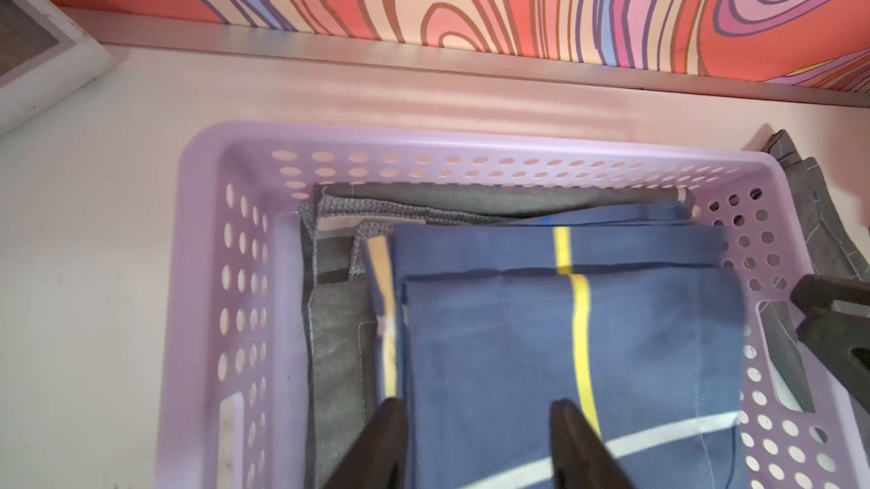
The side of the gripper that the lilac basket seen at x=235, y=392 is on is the left.
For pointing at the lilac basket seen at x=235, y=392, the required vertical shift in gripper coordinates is down.
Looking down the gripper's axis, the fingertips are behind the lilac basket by 1.0 inches.
